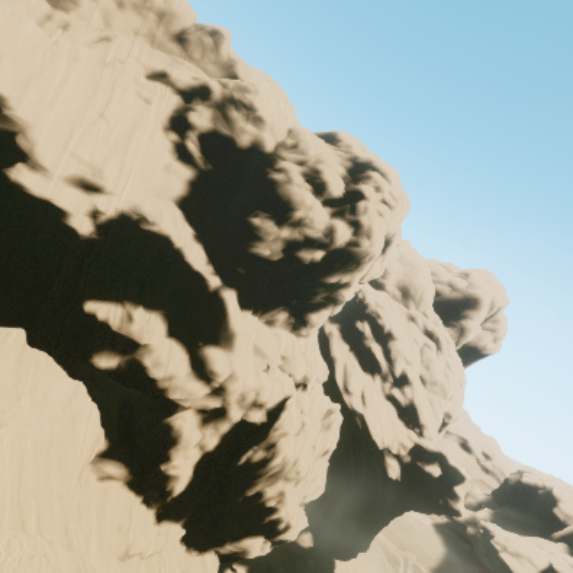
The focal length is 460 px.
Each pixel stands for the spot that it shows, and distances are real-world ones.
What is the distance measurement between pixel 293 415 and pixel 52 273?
60.1 feet

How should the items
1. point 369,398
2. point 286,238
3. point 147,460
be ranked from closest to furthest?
point 147,460 → point 286,238 → point 369,398

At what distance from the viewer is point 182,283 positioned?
3285 cm

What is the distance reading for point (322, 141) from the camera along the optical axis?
43.0 metres

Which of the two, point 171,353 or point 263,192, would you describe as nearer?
point 171,353

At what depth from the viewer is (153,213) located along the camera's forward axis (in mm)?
31774

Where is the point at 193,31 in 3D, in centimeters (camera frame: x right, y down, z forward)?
(-769, -2092, 4218)

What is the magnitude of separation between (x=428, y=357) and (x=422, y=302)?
10584 millimetres

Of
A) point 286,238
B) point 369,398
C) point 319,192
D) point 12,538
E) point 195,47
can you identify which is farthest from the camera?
point 369,398

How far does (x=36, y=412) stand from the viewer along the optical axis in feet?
74.3

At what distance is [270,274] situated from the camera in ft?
118

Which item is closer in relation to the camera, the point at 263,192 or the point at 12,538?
the point at 12,538

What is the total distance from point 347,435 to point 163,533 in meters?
26.4

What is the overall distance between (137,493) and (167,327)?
10900 millimetres

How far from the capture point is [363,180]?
40.2m

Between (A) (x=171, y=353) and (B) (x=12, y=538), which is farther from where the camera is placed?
(A) (x=171, y=353)

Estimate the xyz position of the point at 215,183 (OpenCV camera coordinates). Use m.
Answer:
(-5.55, -7.83, 38.03)

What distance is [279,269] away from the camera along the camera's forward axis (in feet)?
118

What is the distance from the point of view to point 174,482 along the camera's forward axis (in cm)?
2852

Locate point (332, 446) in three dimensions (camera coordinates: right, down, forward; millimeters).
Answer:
(4589, 15787, 43866)

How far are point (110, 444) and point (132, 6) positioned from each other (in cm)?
3331

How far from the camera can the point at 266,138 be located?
39.5m

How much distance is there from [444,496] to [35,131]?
50800mm
